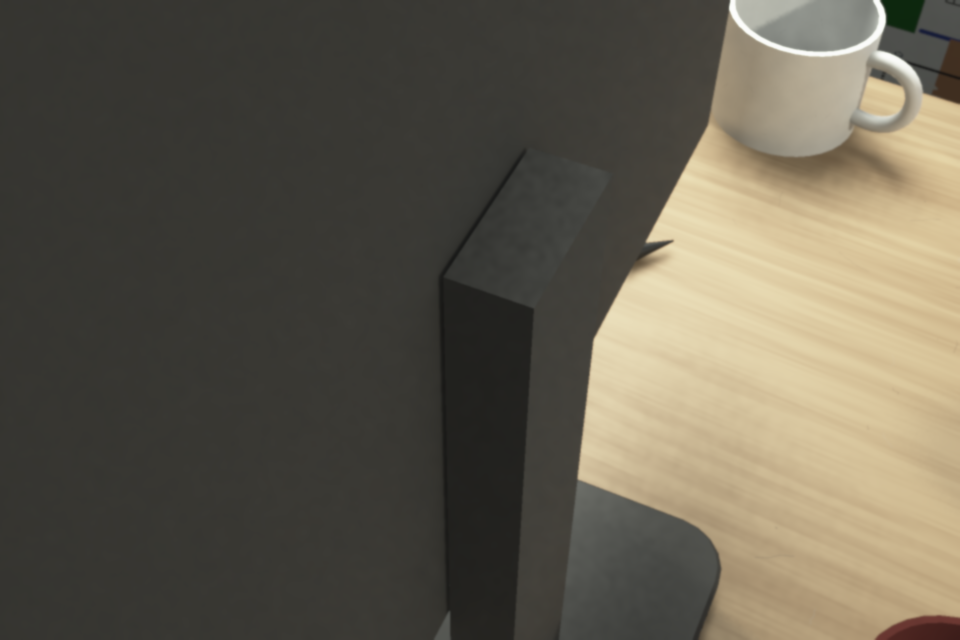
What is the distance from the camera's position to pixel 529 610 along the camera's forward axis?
453 millimetres

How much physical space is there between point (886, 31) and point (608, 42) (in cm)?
88.4

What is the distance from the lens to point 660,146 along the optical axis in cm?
53.7

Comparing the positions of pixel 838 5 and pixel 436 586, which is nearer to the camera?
pixel 436 586

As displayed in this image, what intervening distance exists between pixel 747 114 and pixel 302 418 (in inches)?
21.86

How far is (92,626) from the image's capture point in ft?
0.697

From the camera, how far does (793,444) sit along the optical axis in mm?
631

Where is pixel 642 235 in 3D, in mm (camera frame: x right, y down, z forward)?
(73, -38, 566)

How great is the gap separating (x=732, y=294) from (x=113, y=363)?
0.543 metres

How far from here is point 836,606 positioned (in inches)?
22.48

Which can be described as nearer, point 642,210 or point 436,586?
point 436,586

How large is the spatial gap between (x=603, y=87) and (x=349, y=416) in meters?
0.170

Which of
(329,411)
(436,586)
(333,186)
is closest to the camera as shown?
(333,186)

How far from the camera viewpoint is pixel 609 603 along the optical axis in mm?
560

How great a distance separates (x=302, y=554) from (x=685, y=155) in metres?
0.363

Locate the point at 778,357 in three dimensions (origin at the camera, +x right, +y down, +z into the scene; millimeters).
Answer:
(158, 20, 668)

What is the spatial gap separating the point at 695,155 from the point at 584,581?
31.3 cm

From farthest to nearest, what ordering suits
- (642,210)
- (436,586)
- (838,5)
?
(838,5) > (642,210) > (436,586)

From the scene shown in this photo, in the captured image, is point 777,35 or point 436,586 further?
point 777,35

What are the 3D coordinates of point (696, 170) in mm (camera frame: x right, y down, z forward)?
(131, -91, 765)

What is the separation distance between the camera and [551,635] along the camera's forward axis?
1.717 feet

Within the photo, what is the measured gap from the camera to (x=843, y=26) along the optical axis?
788mm

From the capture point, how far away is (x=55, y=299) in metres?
0.173
